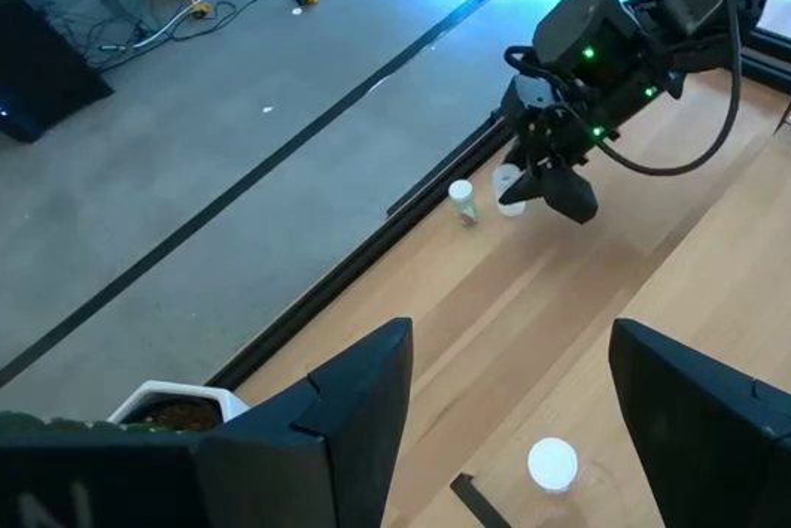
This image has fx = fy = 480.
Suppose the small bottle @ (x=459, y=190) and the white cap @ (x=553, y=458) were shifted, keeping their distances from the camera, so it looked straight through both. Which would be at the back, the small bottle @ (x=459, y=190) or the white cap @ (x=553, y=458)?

the small bottle

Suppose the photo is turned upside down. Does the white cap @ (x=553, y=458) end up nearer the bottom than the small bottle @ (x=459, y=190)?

no

